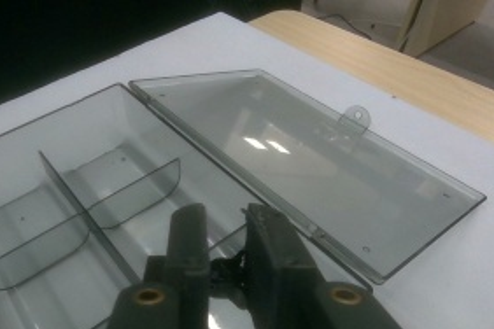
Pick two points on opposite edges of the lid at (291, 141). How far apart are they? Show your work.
True size: about 18.3 cm
Edges: (200, 77), (431, 241)
Size in the image = sqrt((431 - 200)^2 + (241 - 77)^2) = 283 px
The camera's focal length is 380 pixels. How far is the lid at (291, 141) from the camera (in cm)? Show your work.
Distance from the camera = focal length * true size / size in the image = 380 * 18.3 / 283 = 24.6 cm
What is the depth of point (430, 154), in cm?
24.5
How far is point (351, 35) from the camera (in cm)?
38.6
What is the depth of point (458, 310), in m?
0.179
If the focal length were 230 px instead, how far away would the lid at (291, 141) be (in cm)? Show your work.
Distance from the camera = focal length * true size / size in the image = 230 * 18.3 / 283 = 14.9 cm
